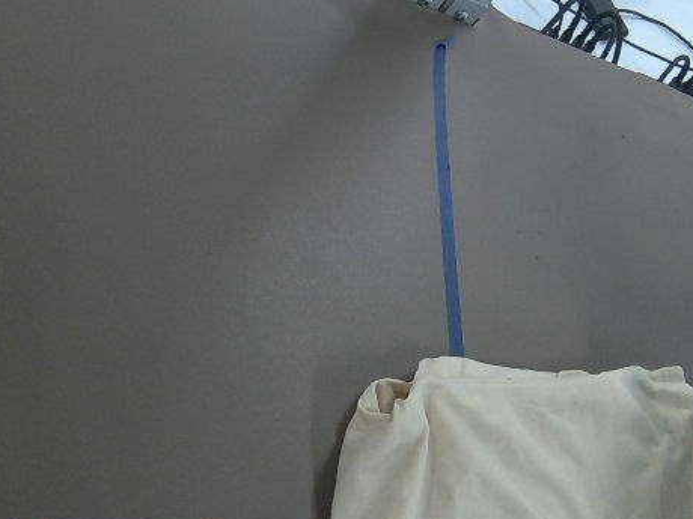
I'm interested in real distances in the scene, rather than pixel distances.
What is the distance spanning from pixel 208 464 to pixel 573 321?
0.27m

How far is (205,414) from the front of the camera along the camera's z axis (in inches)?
13.31

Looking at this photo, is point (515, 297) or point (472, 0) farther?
point (472, 0)

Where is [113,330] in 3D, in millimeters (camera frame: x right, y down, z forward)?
(-110, 33, 334)

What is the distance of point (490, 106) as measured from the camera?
1.701 feet

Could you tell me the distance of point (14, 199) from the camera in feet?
1.11

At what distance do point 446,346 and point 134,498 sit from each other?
0.20 meters

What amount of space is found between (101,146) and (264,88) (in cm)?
10.9

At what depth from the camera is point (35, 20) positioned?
0.38 metres

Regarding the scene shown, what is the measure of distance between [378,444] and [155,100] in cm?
22.4

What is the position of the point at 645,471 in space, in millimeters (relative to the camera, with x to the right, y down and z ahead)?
(190, 135, 438)

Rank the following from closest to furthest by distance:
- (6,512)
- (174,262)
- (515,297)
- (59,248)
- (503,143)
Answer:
(6,512), (59,248), (174,262), (515,297), (503,143)

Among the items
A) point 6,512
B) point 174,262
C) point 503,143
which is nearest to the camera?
point 6,512

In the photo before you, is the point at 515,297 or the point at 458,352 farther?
the point at 515,297

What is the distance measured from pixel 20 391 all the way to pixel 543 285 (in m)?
0.32

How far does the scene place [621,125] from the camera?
58.5 centimetres

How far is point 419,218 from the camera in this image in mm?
446

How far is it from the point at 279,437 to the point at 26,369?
0.396 feet

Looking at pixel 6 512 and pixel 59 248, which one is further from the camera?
pixel 59 248

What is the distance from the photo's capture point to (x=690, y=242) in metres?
0.57

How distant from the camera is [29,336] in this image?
31.7 cm

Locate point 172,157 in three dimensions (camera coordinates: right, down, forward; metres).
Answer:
(-0.094, -0.055, 0.384)

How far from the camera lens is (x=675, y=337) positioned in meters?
0.51
